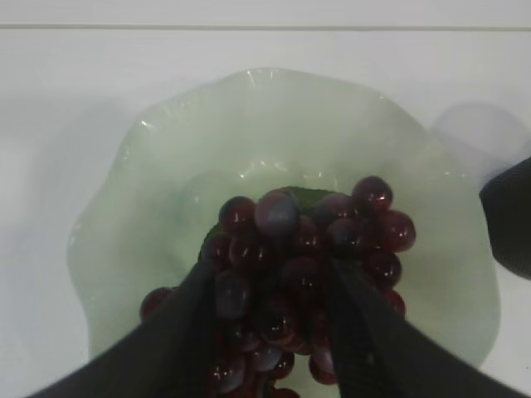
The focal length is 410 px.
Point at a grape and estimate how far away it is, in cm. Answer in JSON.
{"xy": [233, 289], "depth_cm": 15.9}
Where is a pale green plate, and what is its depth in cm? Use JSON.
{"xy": [255, 132], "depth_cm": 26.3}
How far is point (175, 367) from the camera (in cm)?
7.3
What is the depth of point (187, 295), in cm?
9.7
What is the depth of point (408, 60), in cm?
33.1
